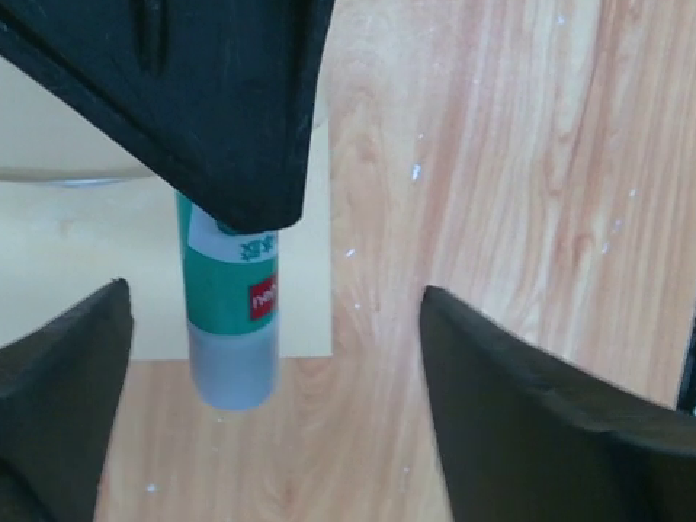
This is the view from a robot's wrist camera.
1. Relative to the TCP, is the envelope at <10, 213> off to the right? Return a boolean.
false
2. How far off is the glue stick at <230, 262> from whoever took this picture? [cm]
11.4cm
3. Quick one: depth of the envelope at <10, 213>? [cm]
28.5cm
4. How far are the pincers' tips from the small white cap at <233, 361>? [cm]
2.6cm
5. how far left-right is the glue stick at <230, 262> relative to the hand
[cm]
0.8cm left
